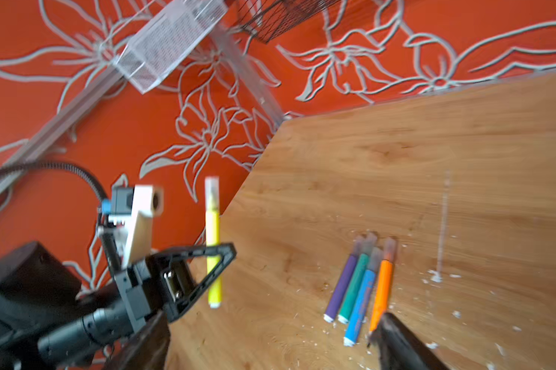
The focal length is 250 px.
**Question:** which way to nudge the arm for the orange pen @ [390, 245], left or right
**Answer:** right

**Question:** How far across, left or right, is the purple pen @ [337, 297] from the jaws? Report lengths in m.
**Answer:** right 0.100 m

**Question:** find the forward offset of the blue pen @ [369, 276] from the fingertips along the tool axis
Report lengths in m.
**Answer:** about 0.206 m

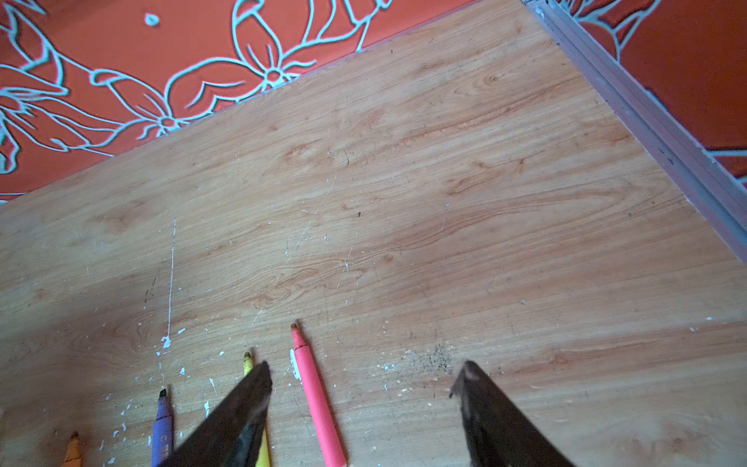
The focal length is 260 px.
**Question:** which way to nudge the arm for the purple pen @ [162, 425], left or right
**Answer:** left

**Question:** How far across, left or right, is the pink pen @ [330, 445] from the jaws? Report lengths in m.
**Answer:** left 0.026 m

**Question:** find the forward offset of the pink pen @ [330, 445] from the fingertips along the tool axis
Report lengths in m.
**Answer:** about 0.052 m

